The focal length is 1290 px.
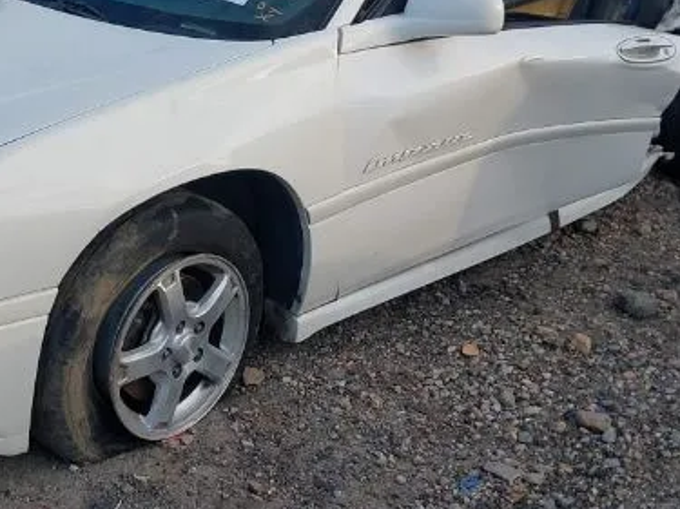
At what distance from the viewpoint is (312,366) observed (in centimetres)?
375

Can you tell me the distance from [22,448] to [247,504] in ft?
1.80

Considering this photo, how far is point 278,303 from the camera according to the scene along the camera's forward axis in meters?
3.53

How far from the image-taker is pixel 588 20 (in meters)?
4.36

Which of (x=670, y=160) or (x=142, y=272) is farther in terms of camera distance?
(x=670, y=160)

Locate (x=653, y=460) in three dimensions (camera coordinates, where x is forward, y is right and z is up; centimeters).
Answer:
(342, 78, -52)

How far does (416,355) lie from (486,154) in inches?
24.6

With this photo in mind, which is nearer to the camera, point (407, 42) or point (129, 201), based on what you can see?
point (129, 201)

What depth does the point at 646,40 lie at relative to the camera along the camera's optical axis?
431 cm

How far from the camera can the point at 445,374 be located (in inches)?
149

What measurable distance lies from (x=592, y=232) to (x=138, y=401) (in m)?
2.16

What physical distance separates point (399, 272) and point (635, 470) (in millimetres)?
832

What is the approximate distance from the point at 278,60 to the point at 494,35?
841 millimetres

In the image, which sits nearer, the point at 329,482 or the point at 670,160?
the point at 329,482

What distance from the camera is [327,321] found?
3586mm

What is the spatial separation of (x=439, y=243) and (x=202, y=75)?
40.5 inches

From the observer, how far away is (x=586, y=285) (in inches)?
173

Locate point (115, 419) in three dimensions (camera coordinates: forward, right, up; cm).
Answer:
(314, -55, -40)

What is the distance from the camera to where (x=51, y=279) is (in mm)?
2830

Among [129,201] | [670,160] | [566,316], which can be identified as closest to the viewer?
[129,201]

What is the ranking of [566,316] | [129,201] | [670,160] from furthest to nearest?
[670,160] → [566,316] → [129,201]

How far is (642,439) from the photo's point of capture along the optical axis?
3.51m

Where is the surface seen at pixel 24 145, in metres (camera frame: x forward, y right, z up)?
(2.78, -0.69, 0.24)
